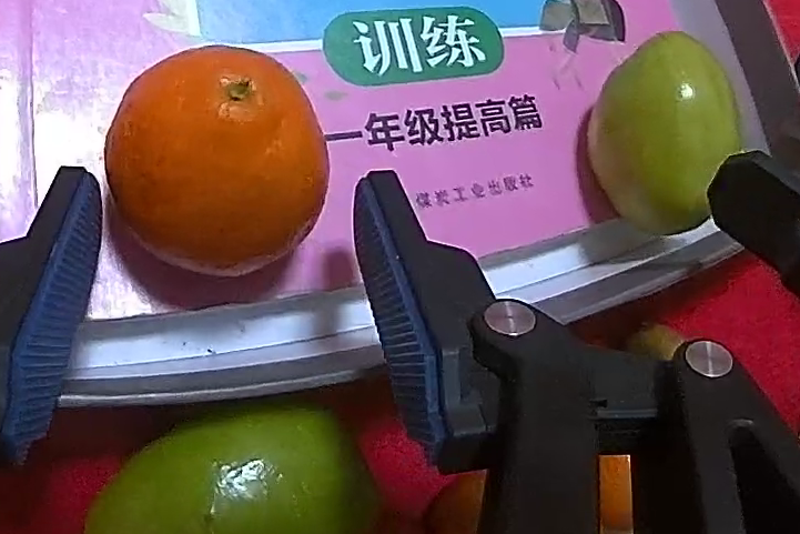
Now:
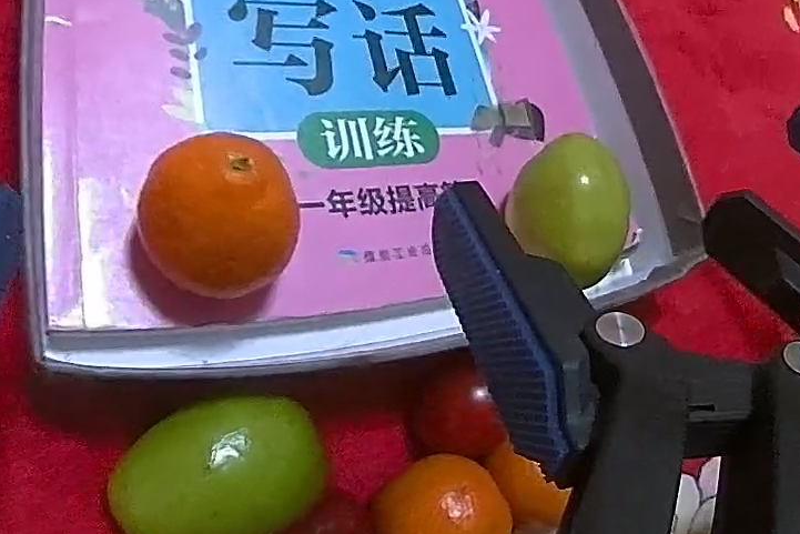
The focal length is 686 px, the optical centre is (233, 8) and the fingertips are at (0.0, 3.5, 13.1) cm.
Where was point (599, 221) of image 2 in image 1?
[711, 143]
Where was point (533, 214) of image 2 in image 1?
[628, 138]
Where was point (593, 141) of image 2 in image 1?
[693, 41]
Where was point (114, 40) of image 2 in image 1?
out of view
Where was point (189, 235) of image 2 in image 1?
[174, 191]
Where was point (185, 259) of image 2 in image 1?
[173, 223]
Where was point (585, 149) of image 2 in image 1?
[686, 51]
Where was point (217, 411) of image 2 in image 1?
[219, 438]
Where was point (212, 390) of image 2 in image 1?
[219, 396]
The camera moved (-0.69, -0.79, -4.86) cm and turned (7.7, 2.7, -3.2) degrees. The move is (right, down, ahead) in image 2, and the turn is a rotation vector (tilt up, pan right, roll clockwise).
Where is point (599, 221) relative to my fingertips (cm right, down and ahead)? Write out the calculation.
In image 1: (711, 143)
Lens distortion: too large to triangulate
Depth ≈ 18.1 cm
Right of the camera ≈ 11.2 cm
Down from the camera ≈ 6.5 cm
Offset = (right, down, depth) - fingertips = (11.2, 6.5, 18.1) - (0.0, 3.5, 13.1) = (11.2, 3.0, 5.0) cm
Between the fingers? no
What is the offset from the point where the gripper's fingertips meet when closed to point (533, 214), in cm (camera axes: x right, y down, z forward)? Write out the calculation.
In image 1: (628, 138)
Lens distortion: too large to triangulate
Depth ≈ 19.1 cm
Right of the camera ≈ 9.3 cm
Down from the camera ≈ 6.4 cm
Offset = (right, down, depth) - fingertips = (9.3, 6.4, 19.1) - (0.0, 3.5, 13.1) = (9.3, 2.9, 6.0) cm
Between the fingers? no
